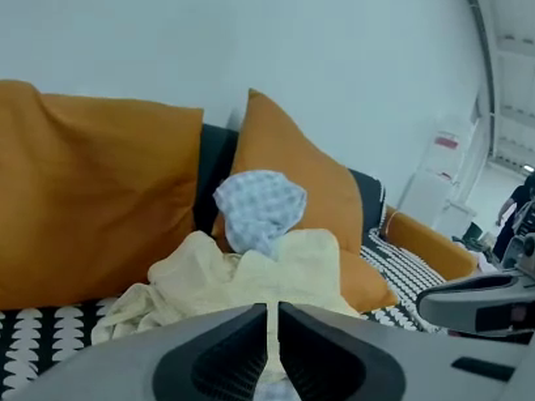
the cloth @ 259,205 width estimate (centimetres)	12.3
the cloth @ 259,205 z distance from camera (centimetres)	29.5
